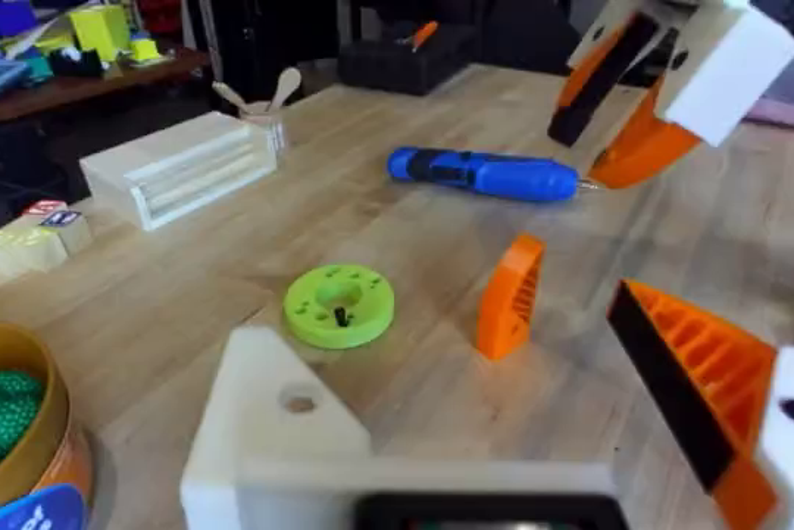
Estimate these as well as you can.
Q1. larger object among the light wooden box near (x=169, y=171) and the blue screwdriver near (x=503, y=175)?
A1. the blue screwdriver

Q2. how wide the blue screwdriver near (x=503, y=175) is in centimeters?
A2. 4.1cm

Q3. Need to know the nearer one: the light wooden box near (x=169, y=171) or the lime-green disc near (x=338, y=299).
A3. the lime-green disc

